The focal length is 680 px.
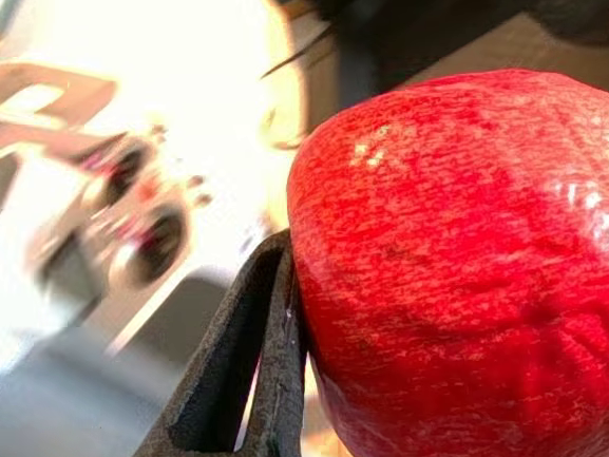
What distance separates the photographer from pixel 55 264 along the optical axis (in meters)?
0.50

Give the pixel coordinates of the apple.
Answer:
(493,280)

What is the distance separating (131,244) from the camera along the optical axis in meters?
0.44

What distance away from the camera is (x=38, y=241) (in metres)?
0.53

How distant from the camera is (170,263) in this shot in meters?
0.41

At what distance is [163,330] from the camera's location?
0.40m

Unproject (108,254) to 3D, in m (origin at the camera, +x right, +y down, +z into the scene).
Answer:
(-0.118, 0.017, 0.451)

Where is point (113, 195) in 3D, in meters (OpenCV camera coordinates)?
(-0.123, -0.021, 0.487)

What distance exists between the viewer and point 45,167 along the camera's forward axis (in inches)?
23.62

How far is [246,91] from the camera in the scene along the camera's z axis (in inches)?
23.78

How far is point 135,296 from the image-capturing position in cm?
41.0
